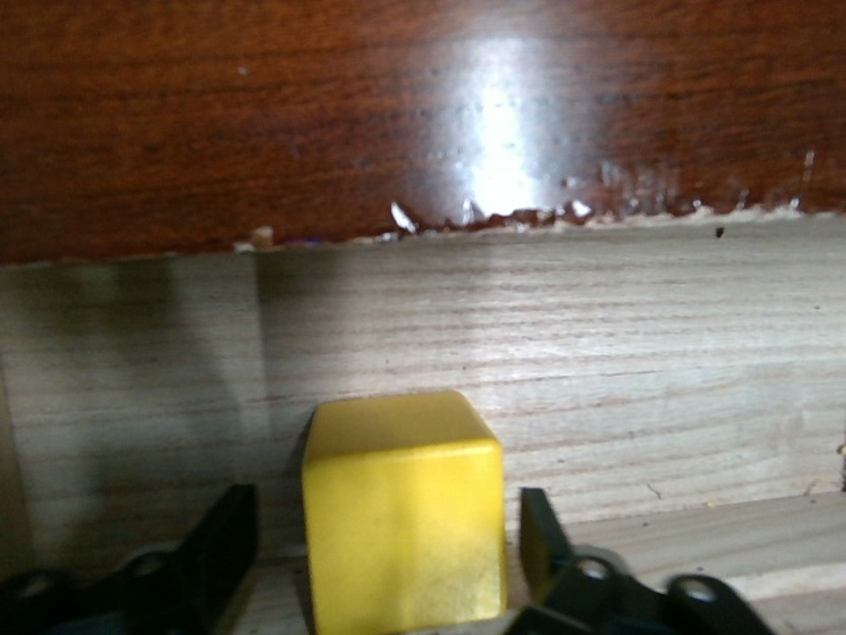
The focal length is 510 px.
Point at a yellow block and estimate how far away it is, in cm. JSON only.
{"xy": [401, 470], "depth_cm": 12.5}
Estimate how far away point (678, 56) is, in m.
0.083
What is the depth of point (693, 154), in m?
0.085
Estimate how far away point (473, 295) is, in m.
0.171
